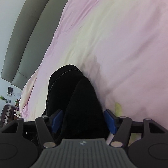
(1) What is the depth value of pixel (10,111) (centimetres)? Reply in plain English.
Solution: Its depth is about 178.4 cm.
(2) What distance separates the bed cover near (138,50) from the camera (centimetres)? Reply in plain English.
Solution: Its depth is about 14.1 cm.
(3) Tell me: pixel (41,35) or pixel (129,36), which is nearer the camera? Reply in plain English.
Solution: pixel (129,36)
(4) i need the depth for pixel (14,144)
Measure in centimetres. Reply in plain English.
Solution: The depth is 5.1 cm.
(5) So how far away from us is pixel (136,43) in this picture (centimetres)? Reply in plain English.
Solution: Maybe 14.7 cm.
